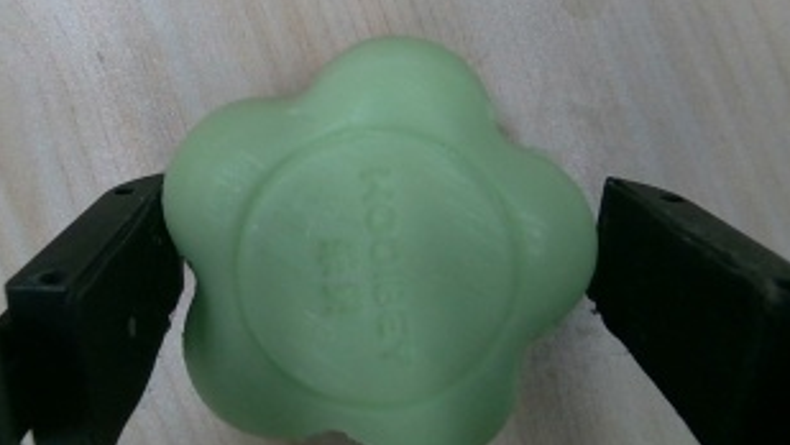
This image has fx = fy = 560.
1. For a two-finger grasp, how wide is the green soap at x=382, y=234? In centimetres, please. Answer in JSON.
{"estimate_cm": 5.7}
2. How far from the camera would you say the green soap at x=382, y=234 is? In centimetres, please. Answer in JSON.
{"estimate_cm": 7.5}
